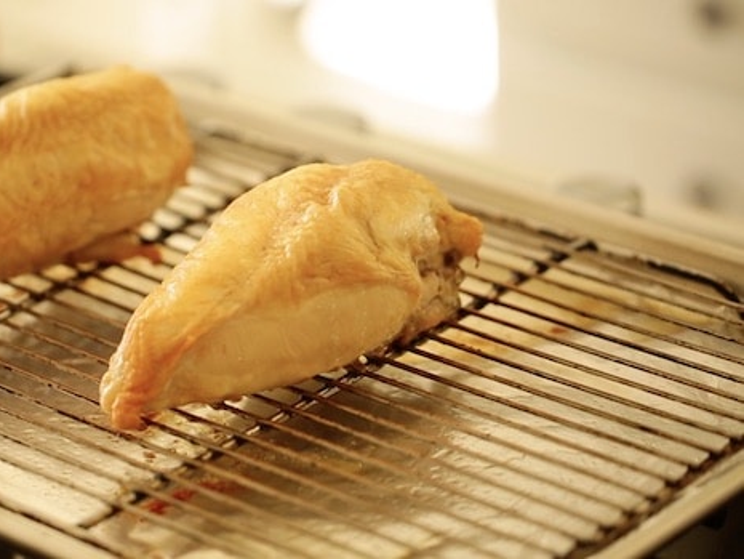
Seen from the camera, pixel (349, 430) lies at a depth of 0.966 m.
The depth of the chicken breast meat @ (293, 289) is 0.960 m.
Seen from the camera, pixel (42, 430) lies at a depth of 0.994 m.
